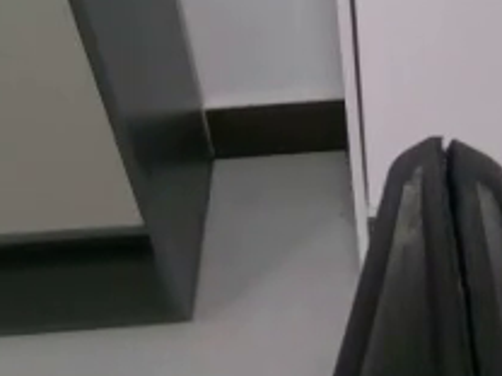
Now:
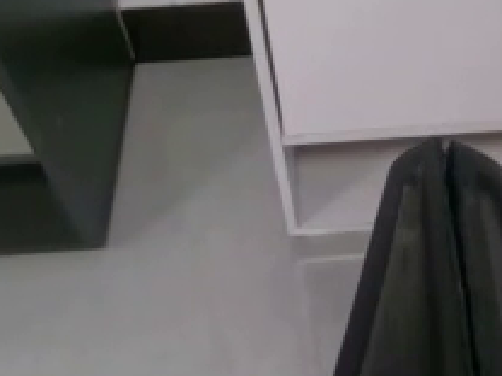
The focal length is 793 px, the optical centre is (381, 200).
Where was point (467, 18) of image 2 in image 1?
out of view
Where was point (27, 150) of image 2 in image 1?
[138, 221]
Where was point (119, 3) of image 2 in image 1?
[204, 104]
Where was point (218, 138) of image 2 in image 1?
[292, 223]
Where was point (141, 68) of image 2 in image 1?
[219, 164]
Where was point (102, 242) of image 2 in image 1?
[189, 317]
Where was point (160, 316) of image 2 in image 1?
out of view
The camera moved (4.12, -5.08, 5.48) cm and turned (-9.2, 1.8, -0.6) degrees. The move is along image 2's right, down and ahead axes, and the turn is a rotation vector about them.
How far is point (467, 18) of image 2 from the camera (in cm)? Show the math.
In image 1: out of view, so can't triangulate
Depth by eye: about 52.9 cm
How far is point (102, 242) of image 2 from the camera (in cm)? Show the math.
In image 1: (189, 317)
Lens distortion: small
Corrected for the turn = (189, 317) rotated by (9.2, -1.8, 0.6) degrees = (164, 187)
Shift in x = 164 - 102 = 62 px
Pixels from centre = 164 - 381 = -217 px
Depth = (focal length * move right - pixels from centre * move ahead) / shift = (793 * 4.12 - (-217) * 5.48) / 62 = (3267.16 - (-1189.16)) / 62 = 4456.32 / 62 = 71.9 cm
